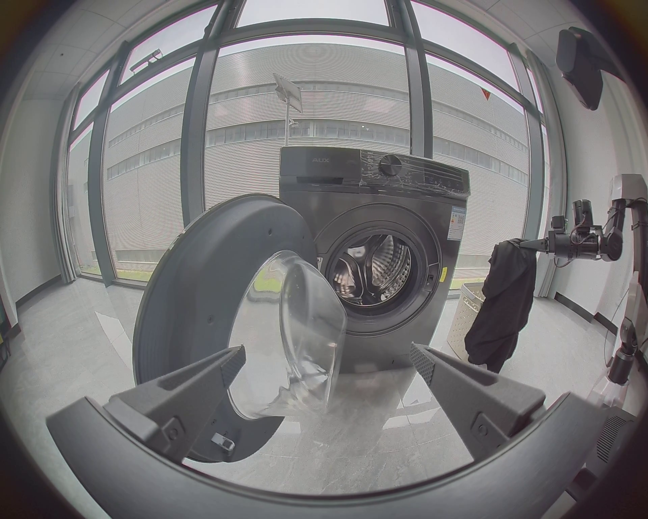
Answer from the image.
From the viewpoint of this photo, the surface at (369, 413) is 504 mm away.
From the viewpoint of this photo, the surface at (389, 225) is 489 mm away.
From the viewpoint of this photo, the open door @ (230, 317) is 160 mm away.
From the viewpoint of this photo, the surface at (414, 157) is 422 mm away.
